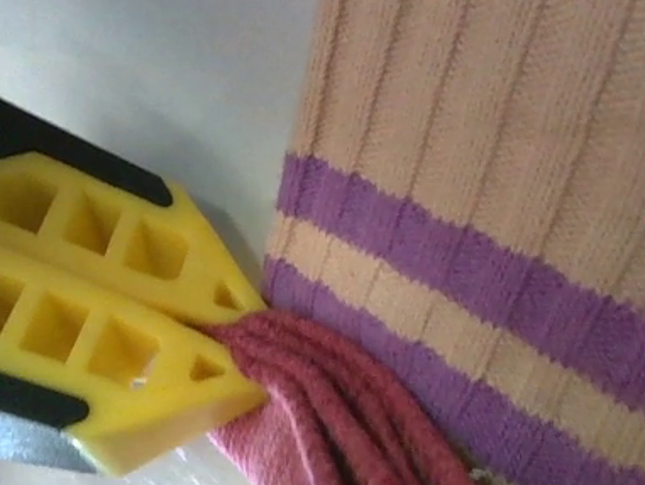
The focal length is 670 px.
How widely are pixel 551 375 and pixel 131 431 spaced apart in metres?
0.068

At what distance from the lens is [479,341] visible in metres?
0.100

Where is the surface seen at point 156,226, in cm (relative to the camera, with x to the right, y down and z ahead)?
(-3.1, -0.3, 12.7)

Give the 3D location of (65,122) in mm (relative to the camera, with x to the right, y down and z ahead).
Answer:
(-77, -36, 206)

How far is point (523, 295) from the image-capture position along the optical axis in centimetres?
9.6

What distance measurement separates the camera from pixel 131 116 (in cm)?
17.8

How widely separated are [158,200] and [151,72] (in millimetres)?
54

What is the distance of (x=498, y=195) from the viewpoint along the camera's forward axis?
3.95 inches

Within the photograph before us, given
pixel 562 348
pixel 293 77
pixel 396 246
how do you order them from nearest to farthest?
pixel 562 348 < pixel 396 246 < pixel 293 77

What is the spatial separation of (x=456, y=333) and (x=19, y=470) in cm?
23.5

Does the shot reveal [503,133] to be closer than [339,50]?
Yes

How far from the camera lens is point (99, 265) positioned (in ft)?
0.389

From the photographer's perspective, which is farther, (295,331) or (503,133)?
(295,331)

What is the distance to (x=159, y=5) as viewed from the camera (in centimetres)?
16.4

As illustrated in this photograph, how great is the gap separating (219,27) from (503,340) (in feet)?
0.306

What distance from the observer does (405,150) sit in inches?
4.40

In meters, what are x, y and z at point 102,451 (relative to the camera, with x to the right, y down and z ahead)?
(-0.037, 0.035, 0.110)

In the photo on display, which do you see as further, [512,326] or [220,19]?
[220,19]

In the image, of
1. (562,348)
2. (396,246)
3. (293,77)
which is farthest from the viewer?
(293,77)

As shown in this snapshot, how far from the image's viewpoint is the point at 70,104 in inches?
7.97

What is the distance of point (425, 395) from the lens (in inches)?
4.20

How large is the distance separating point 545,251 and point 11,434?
91 millimetres

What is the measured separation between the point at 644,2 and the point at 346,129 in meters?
0.051
